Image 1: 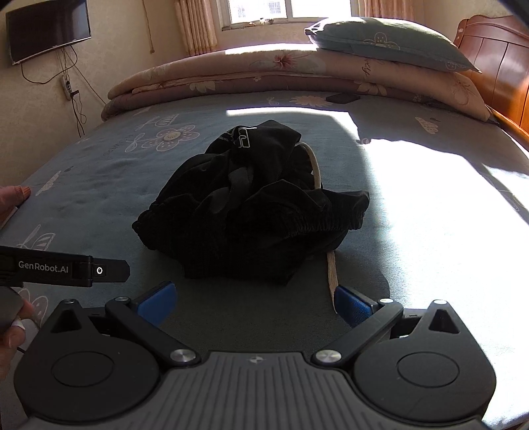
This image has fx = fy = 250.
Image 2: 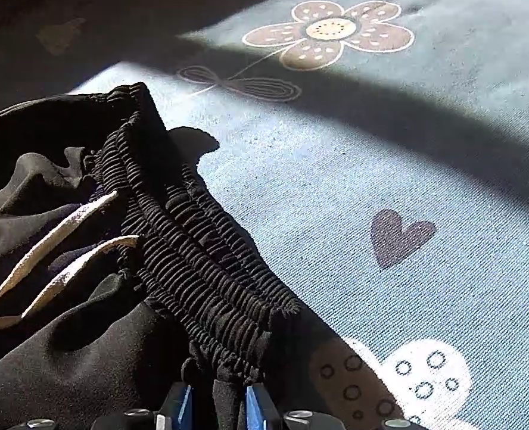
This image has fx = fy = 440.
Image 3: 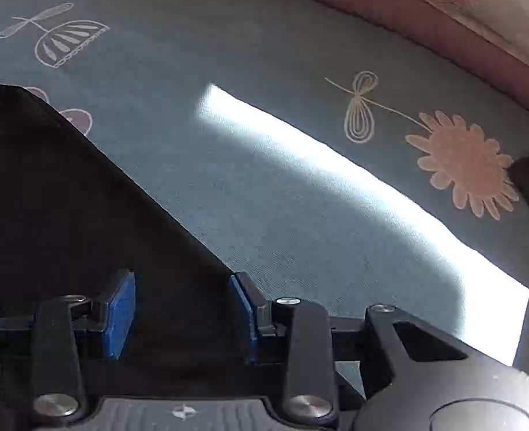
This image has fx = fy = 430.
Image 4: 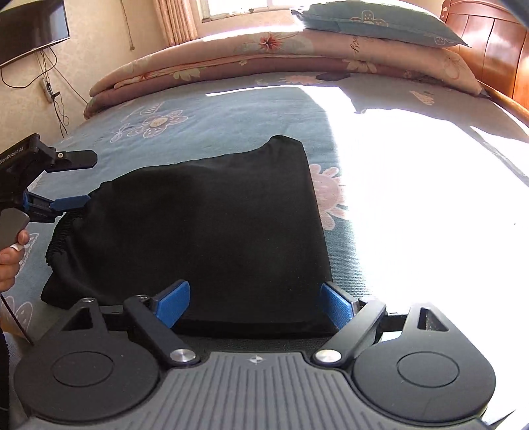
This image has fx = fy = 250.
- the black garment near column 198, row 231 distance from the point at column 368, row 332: 190 millimeters.
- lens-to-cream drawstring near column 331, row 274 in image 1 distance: 264 millimeters.
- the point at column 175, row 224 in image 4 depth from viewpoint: 239 millimeters.
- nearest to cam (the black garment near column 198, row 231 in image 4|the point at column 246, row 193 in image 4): The black garment near column 198, row 231 in image 4.
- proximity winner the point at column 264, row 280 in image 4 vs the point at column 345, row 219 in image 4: The point at column 264, row 280 in image 4.
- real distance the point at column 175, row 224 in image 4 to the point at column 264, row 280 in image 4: 106 millimeters.
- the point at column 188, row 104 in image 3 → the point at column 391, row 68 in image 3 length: 268 millimeters.
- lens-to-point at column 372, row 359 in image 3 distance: 86 millimeters.
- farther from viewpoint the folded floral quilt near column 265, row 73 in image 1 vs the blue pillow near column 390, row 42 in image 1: The folded floral quilt.
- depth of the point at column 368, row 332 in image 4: 73 millimeters.
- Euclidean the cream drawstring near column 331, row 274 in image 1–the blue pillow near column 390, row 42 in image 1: 923 millimeters.
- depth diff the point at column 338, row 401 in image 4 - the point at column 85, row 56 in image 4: -1246 millimeters.
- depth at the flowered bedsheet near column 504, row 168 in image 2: 249 millimeters.
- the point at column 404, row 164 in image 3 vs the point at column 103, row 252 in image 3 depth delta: 101 millimeters.
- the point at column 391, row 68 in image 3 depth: 514 millimeters.
